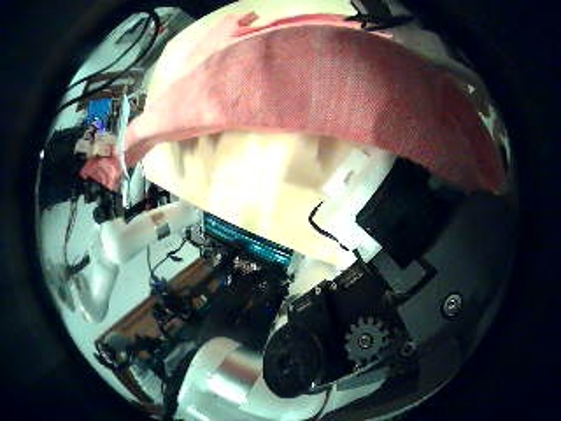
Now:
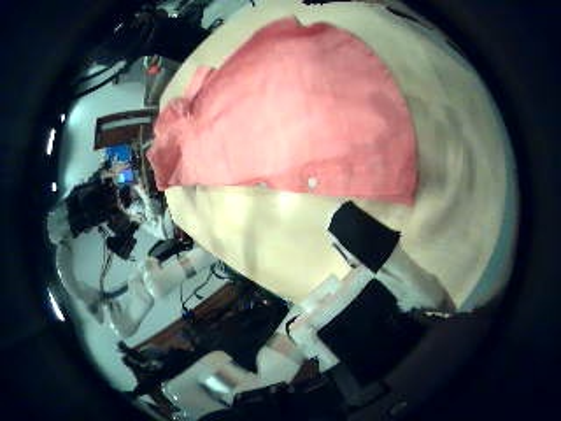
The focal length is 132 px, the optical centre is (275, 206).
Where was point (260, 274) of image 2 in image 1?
[269, 220]
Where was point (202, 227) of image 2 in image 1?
[189, 169]
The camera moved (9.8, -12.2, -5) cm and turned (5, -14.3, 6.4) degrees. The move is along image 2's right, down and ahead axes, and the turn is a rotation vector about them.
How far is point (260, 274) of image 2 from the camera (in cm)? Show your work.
Match in image 1: (269, 220)
Lens distortion: small
Corrected for the turn = (269, 220) rotated by (-5, 14.3, -6.4) degrees = (305, 231)
Shift in x = 305 - 260 = 45 px
Pixels from centre = 305 - 275 = 30 px
Depth = (focal length * move right - pixels from centre * move ahead) / shift = (132 * 9.8 - 30 * (-5)) / 45 = (1293.6 - (-150)) / 45 = 1443.6 / 45 = 32.1 cm
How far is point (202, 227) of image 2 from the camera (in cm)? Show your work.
Match in image 1: (189, 169)
Lens distortion: too large to triangulate
Depth by eye ~ 42.4 cm
